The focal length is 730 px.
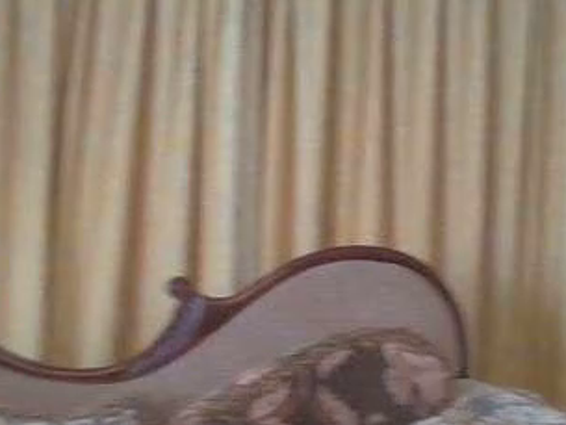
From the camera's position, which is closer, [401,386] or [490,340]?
[401,386]

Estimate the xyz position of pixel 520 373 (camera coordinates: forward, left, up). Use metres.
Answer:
(2.631, -0.872, -0.594)

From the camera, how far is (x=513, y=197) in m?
2.68

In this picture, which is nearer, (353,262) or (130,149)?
(353,262)

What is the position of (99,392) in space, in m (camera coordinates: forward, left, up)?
(1.871, 0.484, -0.475)

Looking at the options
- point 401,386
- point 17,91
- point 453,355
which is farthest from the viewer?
point 17,91

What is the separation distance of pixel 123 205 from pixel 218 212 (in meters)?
0.33

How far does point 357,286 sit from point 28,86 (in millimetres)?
1358

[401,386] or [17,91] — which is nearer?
[401,386]

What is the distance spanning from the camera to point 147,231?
2.54 m

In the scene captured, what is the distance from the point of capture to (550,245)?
2.67m

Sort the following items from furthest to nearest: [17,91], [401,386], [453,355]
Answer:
[17,91]
[453,355]
[401,386]

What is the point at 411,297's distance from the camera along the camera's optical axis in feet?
6.57

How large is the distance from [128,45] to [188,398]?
4.312 ft

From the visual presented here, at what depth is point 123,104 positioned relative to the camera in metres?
2.56

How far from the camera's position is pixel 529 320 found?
265.8 cm

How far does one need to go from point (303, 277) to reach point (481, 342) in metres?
0.94

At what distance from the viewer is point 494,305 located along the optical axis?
2.63 meters

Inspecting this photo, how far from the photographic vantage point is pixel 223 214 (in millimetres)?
2510

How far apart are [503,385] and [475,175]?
76.7 cm

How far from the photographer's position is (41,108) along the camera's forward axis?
2515 mm

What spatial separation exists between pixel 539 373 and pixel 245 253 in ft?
3.80

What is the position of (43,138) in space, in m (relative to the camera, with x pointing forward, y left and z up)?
(2.501, 0.818, 0.251)
